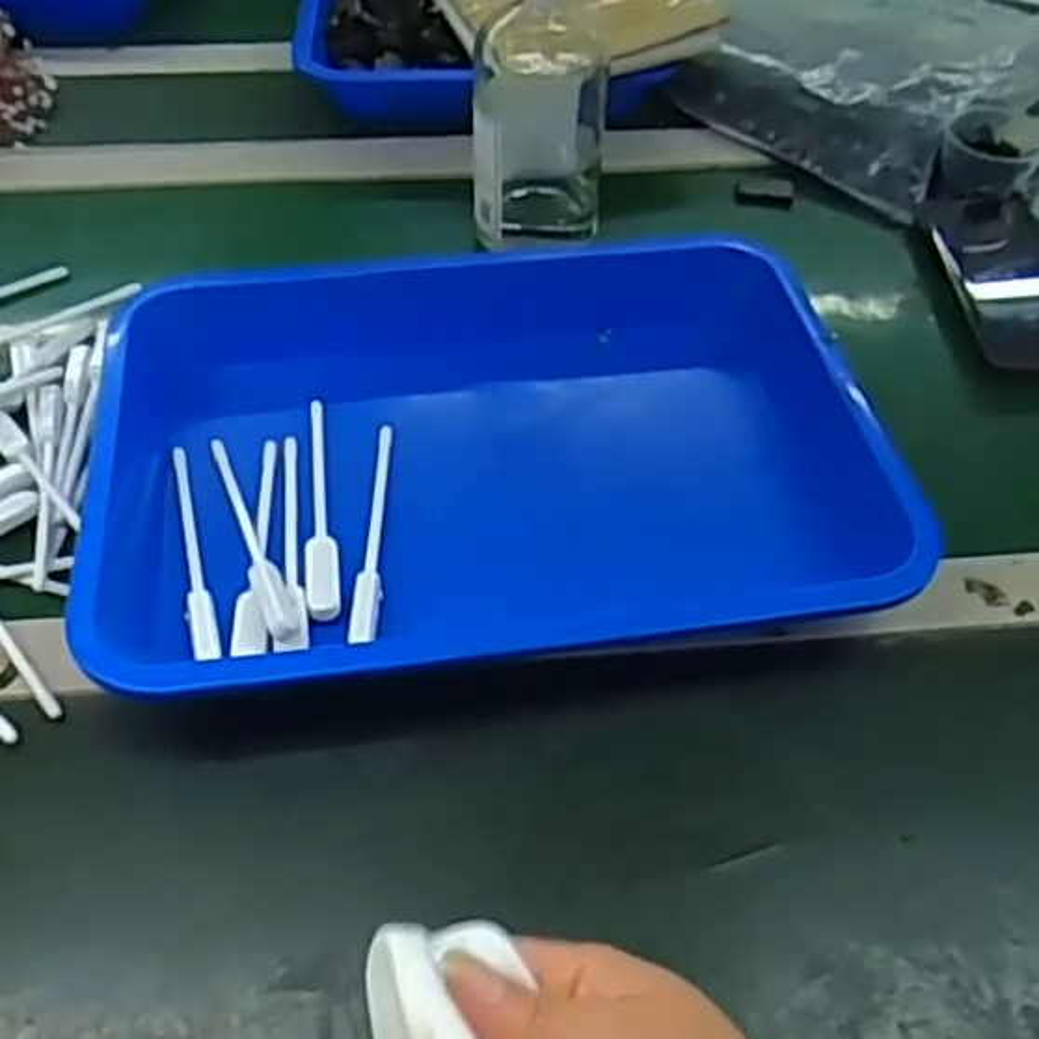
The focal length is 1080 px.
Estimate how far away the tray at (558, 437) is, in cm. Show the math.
Edge pixels: (65, 601), (931, 502)
True size ≈ 42.7 cm
Size in the image = sqrt((931 - 65)^2 + (601 - 502)^2) = 872 px
Distance = focal length * true size / size in the image = 1080 * 42.7 / 872 = 52.9 cm
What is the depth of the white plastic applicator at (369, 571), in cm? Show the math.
Edge pixels: (392, 429), (358, 644)
True size ≈ 10.2 cm
Size in the image = sqrt((392 - 358)^2 + (644 - 429)^2) = 218 px
Distance = focal length * true size / size in the image = 1080 * 10.2 / 218 = 50.5 cm
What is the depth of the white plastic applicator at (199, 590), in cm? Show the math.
Edge pixels: (173, 448), (208, 660)
True size ≈ 9.8 cm
Size in the image = sqrt((208 - 173)^2 + (660 - 448)^2) = 215 px
Distance = focal length * true size / size in the image = 1080 * 9.8 / 215 = 49.2 cm
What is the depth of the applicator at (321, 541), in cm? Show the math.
Edge pixels: (313, 400), (325, 622)
True size ≈ 10.7 cm
Size in the image = sqrt((325 - 313)^2 + (622 - 400)^2) = 222 px
Distance = focal length * true size / size in the image = 1080 * 10.7 / 222 = 52.1 cm
